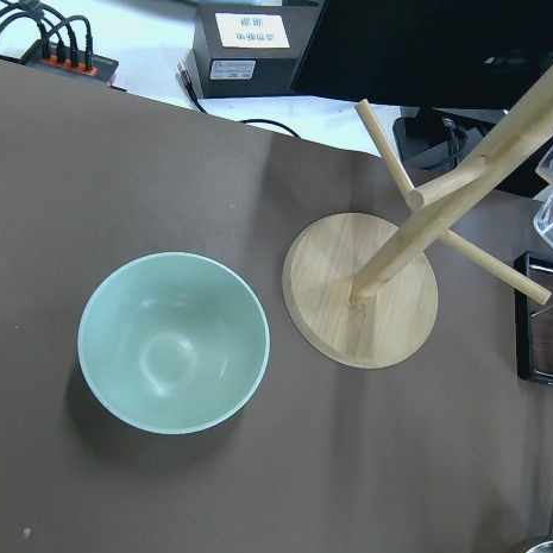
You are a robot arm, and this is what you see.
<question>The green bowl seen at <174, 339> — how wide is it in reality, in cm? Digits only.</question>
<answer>13.2</answer>
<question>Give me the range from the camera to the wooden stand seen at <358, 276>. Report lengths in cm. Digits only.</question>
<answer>48.2</answer>
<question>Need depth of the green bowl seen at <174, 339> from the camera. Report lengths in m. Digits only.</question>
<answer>0.436</answer>
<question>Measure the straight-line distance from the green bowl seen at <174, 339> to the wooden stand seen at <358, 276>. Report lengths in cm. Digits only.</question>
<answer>16.6</answer>
